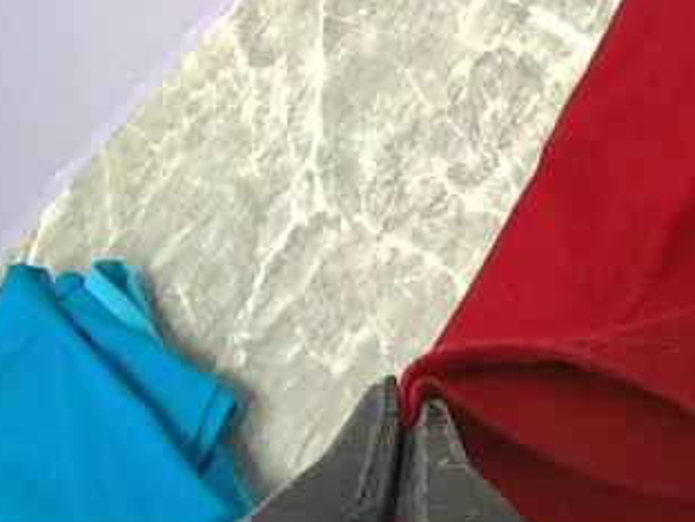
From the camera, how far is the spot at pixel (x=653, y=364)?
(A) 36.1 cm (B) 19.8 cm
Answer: (B)
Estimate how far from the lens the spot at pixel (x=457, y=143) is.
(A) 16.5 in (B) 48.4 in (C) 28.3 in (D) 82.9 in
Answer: (A)
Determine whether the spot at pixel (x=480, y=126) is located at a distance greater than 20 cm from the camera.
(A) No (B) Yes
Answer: (B)
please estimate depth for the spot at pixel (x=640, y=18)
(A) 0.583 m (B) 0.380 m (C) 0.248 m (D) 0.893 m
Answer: (B)
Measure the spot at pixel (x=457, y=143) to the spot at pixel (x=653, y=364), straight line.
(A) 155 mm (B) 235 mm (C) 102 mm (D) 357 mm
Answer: (B)
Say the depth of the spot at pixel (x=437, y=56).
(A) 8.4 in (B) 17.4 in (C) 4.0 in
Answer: (B)
